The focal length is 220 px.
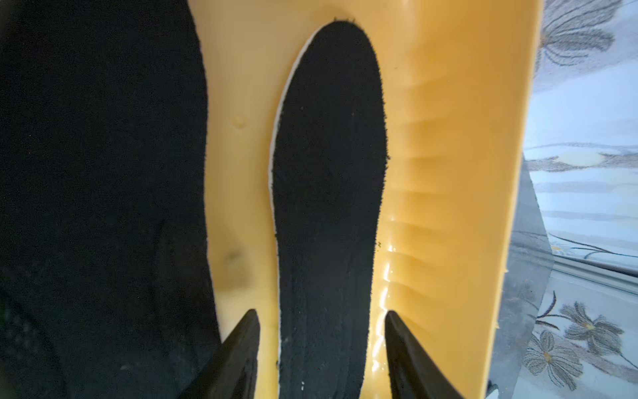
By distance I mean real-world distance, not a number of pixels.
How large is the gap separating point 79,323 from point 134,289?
0.016 meters

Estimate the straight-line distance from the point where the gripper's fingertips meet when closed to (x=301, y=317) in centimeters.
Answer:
2.5

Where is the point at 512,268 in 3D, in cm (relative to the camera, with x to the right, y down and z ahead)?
(30.9, 10.9, 36.4)

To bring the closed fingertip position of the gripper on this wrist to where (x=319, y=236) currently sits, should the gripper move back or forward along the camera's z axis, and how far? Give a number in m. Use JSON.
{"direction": "forward", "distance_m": 0.019}

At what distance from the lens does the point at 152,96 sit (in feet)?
0.245

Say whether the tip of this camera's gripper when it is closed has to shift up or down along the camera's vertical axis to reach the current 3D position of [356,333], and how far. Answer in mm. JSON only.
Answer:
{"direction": "down", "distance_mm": 30}

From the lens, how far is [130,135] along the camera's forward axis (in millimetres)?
73

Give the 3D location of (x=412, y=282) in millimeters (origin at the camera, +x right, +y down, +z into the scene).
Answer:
(61, 55, 154)

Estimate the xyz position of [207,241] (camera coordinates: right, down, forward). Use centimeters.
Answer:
(-4.9, 1.7, 9.3)

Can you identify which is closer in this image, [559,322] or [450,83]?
[450,83]

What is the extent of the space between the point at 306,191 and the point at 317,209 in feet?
0.035

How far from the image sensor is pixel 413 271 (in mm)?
153

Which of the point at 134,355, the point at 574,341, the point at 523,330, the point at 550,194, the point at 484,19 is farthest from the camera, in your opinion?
the point at 574,341

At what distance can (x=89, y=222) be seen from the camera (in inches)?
2.80

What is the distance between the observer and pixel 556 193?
0.406m

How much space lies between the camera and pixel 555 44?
0.228m

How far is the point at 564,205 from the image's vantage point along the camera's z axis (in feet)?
1.387

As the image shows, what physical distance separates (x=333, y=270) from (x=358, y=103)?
0.280 ft

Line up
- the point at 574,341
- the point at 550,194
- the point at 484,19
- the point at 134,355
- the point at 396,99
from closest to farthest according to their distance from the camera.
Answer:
the point at 134,355 → the point at 484,19 → the point at 396,99 → the point at 550,194 → the point at 574,341

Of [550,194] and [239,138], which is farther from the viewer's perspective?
[550,194]

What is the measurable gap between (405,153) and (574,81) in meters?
0.266

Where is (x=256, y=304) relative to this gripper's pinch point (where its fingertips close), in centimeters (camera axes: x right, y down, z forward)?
(-3.4, -0.1, 1.5)

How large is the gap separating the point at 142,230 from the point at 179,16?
0.070 meters

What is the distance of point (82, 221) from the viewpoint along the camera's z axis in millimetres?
70

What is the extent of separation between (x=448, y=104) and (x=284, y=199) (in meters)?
0.105

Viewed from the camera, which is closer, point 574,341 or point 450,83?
point 450,83

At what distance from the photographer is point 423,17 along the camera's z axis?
12.6 centimetres
